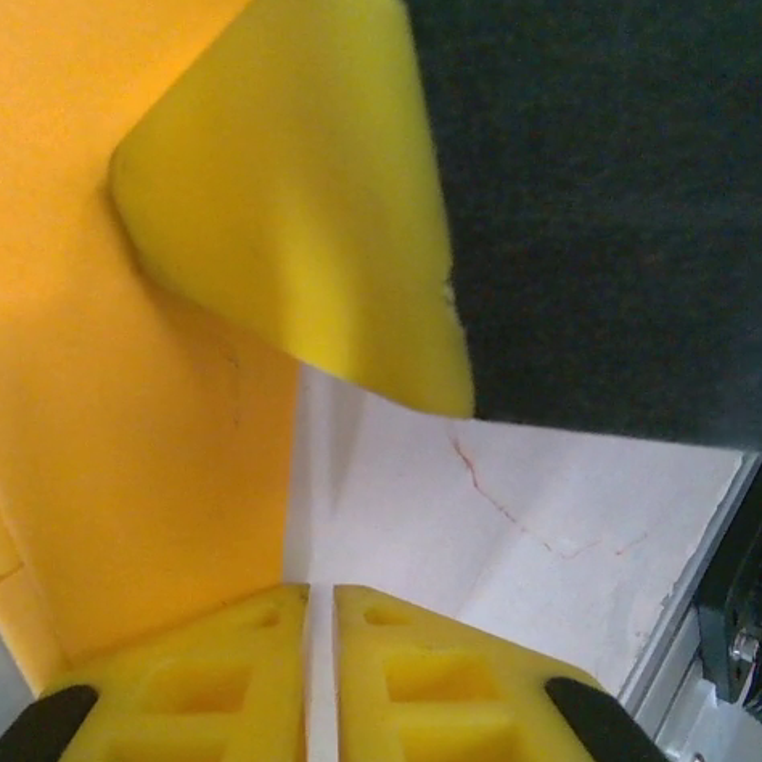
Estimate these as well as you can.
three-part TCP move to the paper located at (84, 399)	3 centimeters left, 4 centimeters up, 1 centimeter back
